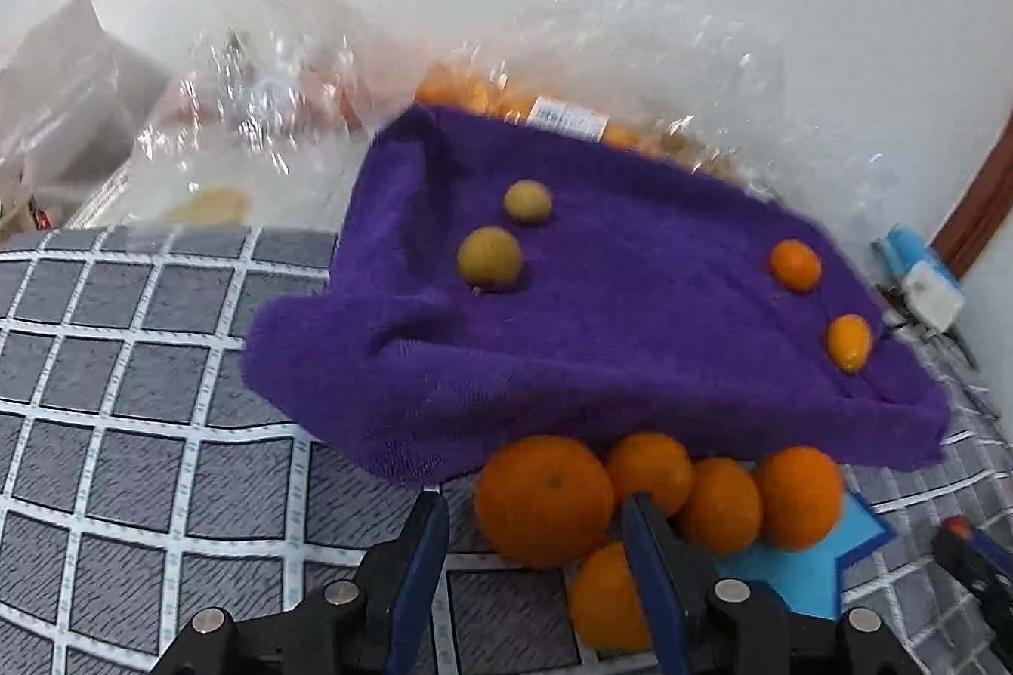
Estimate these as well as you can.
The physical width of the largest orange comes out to 1.6 in.
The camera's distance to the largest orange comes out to 4.8 in.
